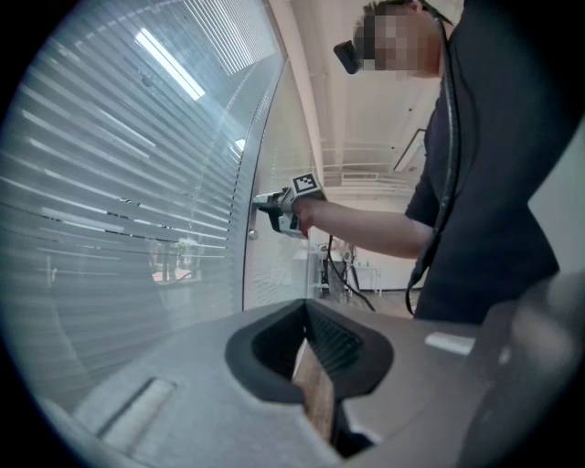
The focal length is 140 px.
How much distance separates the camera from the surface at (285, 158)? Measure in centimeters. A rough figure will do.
70 cm
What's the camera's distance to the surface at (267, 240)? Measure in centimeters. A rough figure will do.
53 cm
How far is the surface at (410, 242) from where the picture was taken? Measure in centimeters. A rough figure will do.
24 cm
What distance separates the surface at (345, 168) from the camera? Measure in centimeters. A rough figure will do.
334 cm
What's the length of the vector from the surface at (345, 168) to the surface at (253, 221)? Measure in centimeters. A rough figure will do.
367 cm
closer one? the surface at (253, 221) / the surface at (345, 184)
the surface at (253, 221)
